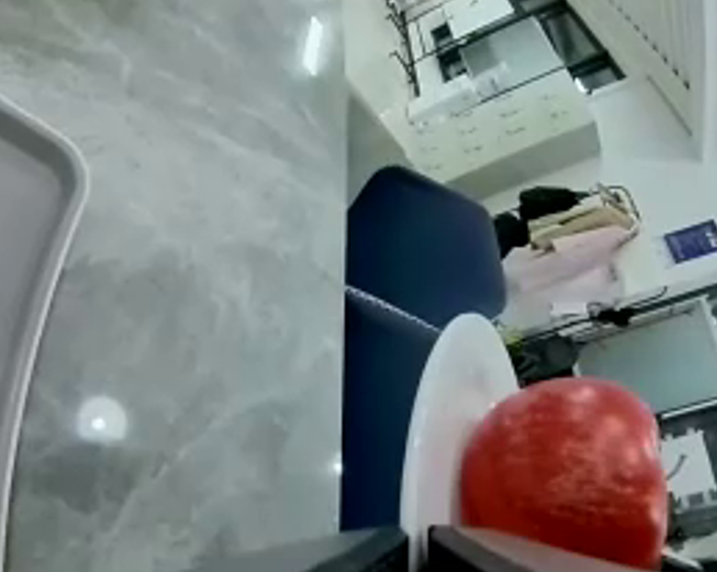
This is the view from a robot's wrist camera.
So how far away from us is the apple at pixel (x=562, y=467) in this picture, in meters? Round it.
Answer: 0.11 m
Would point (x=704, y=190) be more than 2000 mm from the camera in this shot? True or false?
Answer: true
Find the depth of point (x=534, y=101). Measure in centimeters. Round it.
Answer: 355 cm
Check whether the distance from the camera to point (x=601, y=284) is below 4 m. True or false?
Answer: true
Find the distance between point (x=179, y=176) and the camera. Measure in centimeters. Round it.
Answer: 29 cm
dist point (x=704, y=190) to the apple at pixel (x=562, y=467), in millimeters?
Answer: 3794 mm
